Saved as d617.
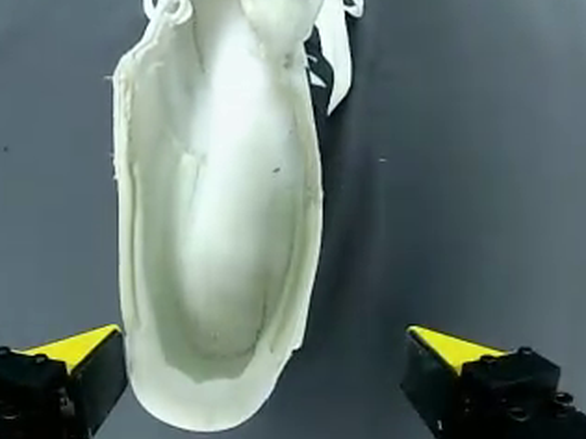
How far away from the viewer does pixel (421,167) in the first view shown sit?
22.9 cm or so.
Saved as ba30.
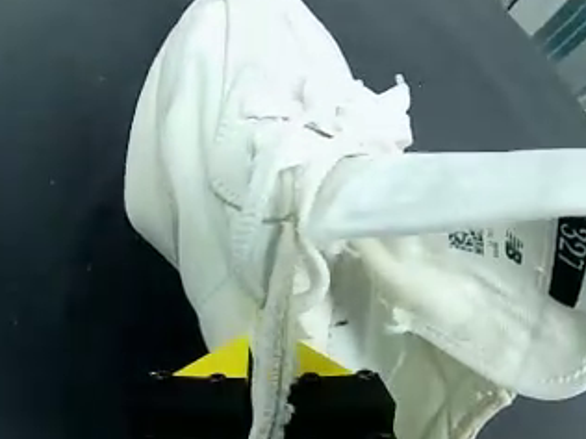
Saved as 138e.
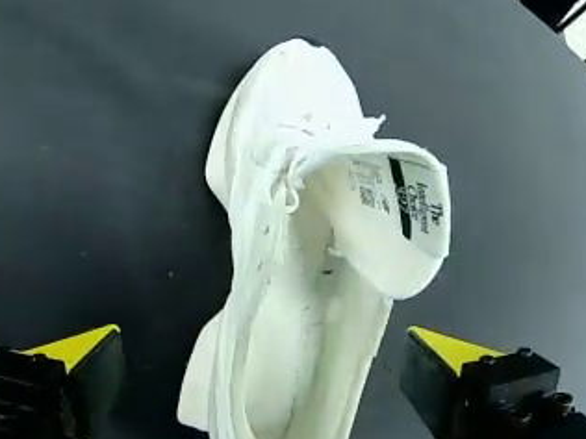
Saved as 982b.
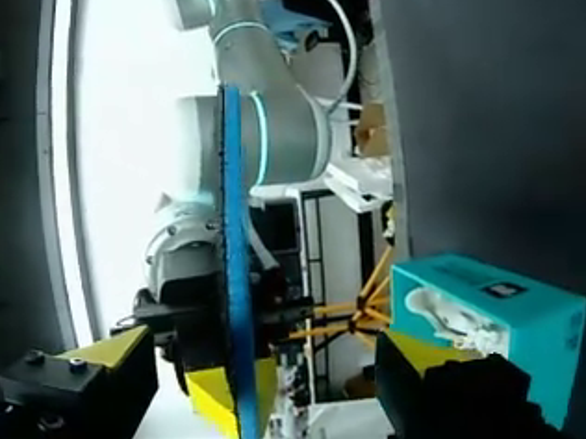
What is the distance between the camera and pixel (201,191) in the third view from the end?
Estimated at 12.3 cm.
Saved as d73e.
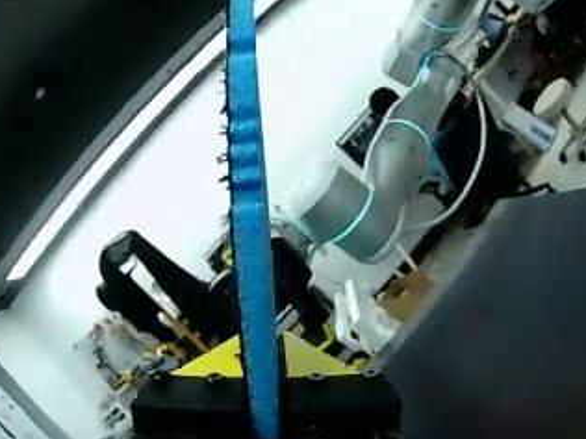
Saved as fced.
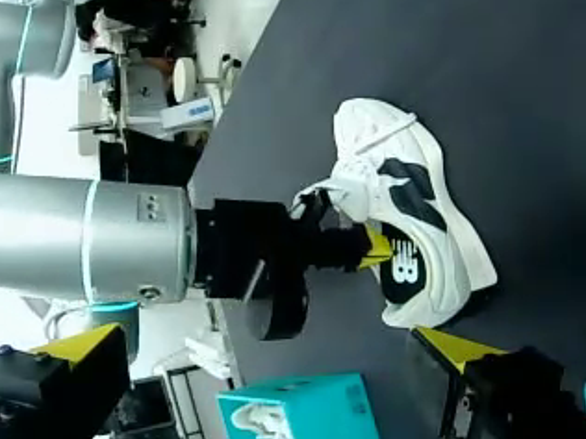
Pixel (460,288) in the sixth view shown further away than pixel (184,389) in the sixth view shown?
Nope
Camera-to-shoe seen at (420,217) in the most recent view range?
The camera is 36.8 cm from the shoe seen at (420,217) in the most recent view.
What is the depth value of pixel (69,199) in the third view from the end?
The depth is 274.2 cm.
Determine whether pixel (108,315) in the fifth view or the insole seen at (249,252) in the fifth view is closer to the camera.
The insole seen at (249,252) in the fifth view is nearer.
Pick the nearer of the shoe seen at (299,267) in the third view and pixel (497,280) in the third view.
That's the shoe seen at (299,267) in the third view.
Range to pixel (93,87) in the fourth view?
293.5 cm.
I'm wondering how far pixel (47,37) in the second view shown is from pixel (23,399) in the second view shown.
roughly 24.2 cm
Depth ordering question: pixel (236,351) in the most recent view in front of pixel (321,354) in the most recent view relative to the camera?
Nope
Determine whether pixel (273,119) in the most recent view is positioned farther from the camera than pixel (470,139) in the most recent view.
Yep
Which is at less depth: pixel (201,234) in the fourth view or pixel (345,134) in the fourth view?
Pixel (201,234) in the fourth view is nearer the lens.
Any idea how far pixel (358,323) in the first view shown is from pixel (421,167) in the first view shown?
My estimate is 10.1 cm.
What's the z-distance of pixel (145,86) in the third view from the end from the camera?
It's 299.8 cm away.
